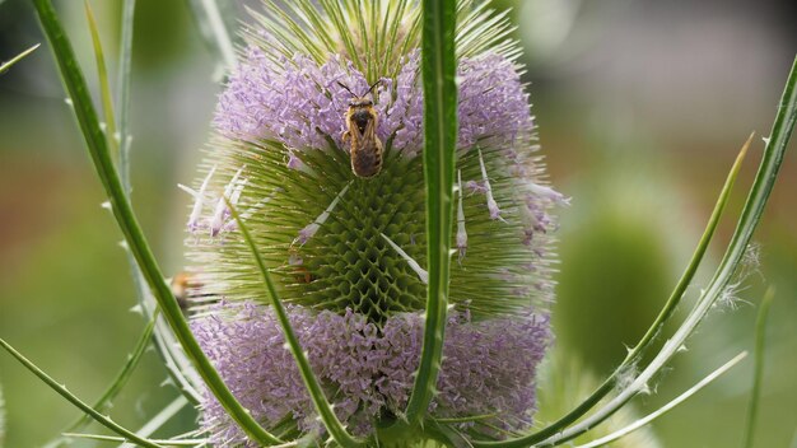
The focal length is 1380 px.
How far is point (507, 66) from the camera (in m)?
0.185
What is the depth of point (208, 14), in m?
0.230
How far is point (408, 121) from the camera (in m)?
0.175
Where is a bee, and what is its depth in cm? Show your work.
Location: (363, 134)
Edge pixels: (359, 96), (367, 177)
Size in pixels = √((367 - 359)² + (177 - 96)²) = 81 px
Actual size ≈ 1.0 cm
Distance from the camera = focal length · actual size / size in pixels = 1380 · 1.0 / 81 = 17.0 cm
